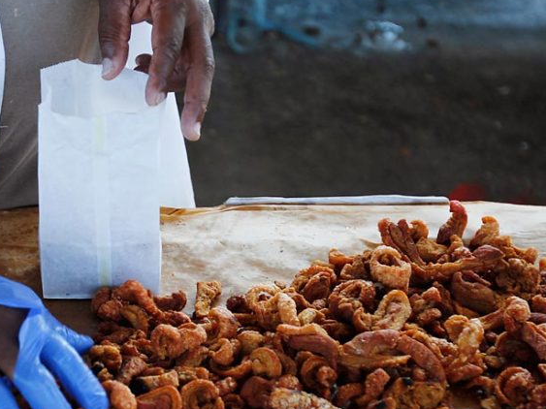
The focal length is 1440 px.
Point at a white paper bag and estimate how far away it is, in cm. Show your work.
Pixel: (105, 178)
Endpoints: (100, 67), (103, 285)
Size in the image = sqrt((103 - 100)^2 + (285 - 67)^2) = 218 px
Physical size ≈ 20.3 cm
Distance = focal length * physical size / size in the image = 1440 * 20.3 / 218 = 134.1 cm
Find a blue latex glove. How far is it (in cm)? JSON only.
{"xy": [28, 377], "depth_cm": 116.6}
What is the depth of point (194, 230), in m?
1.53
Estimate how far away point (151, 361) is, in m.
1.28
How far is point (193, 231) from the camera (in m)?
1.53
